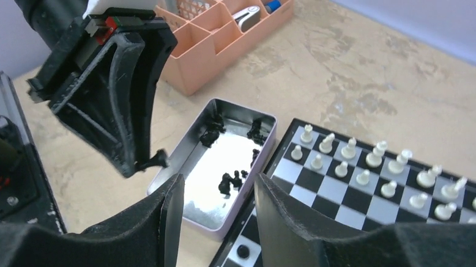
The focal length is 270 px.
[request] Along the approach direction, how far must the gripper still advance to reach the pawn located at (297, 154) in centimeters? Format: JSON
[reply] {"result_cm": 15.2}
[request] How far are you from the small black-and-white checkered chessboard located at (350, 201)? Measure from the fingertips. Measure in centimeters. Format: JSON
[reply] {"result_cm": 25.8}
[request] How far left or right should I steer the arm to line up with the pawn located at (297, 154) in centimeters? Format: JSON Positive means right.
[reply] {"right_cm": 11.0}
